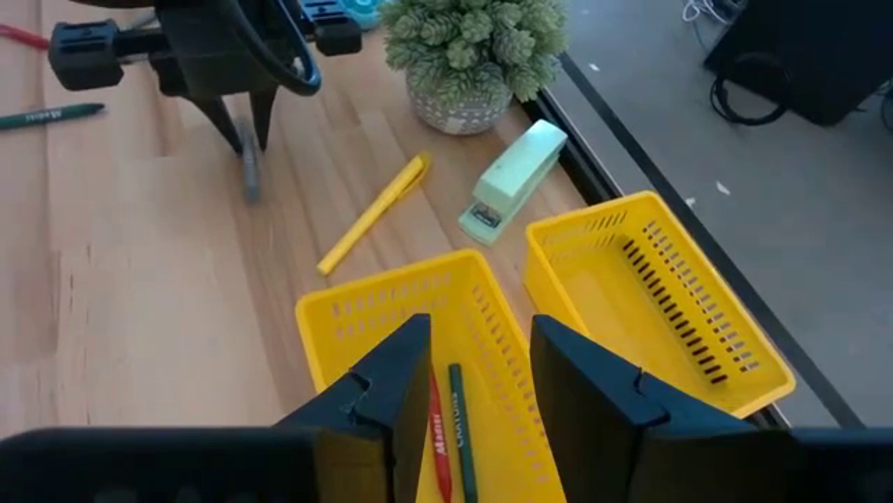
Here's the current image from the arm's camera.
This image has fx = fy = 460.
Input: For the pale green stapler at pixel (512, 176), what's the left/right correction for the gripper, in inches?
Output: 1.5in right
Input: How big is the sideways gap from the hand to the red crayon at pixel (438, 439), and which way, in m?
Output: 0.014m left
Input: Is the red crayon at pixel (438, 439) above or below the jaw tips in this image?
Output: Below
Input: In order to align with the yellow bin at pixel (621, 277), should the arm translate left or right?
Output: Right
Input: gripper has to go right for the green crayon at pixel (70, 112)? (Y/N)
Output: N
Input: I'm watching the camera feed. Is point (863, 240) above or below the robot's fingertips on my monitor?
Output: Above
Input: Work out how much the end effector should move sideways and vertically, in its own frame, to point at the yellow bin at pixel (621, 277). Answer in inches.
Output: 4.9in right / 3.3in down
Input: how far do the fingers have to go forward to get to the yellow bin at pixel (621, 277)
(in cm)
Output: 22.7cm
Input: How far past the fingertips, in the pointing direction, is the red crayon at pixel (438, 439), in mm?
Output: 114mm
